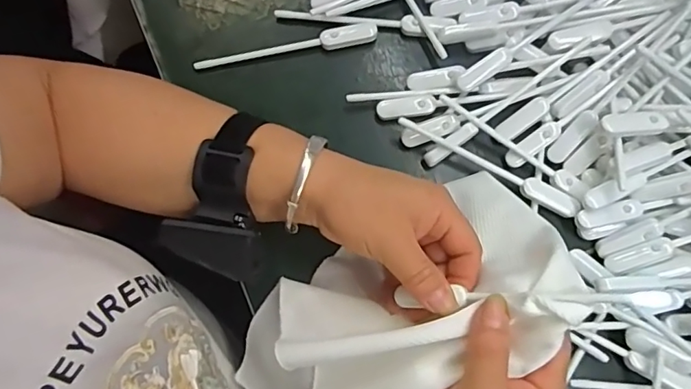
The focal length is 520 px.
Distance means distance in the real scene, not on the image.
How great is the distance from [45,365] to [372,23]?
0.31 metres

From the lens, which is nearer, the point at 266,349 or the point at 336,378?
the point at 336,378

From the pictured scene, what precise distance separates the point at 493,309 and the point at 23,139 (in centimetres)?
29.8

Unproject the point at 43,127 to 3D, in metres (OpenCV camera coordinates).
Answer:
(-0.192, -0.043, 0.330)

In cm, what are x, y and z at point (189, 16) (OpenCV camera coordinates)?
(-13.9, -15.9, 46.6)

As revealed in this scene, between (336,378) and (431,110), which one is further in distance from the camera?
(431,110)

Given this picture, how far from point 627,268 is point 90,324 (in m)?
0.34

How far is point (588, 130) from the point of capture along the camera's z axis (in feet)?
1.23

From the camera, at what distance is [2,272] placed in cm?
23.0

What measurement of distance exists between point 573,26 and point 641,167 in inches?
4.45

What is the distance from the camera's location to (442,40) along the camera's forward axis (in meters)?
0.40

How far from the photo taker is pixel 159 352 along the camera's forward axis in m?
0.29

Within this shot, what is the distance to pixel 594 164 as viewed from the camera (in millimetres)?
379

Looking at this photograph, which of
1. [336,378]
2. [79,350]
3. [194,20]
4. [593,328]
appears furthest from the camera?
[194,20]

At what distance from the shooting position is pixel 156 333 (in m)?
0.29

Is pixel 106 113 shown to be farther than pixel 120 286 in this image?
Yes

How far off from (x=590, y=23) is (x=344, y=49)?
0.598 ft

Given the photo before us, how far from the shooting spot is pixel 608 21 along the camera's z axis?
37.5 cm

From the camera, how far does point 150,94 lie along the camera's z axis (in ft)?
1.14

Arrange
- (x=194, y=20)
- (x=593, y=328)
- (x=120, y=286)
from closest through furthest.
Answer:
(x=120, y=286), (x=593, y=328), (x=194, y=20)

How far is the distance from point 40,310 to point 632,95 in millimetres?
391

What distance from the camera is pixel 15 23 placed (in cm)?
48.6

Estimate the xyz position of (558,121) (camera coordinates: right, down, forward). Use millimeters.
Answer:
(156, -54, 380)
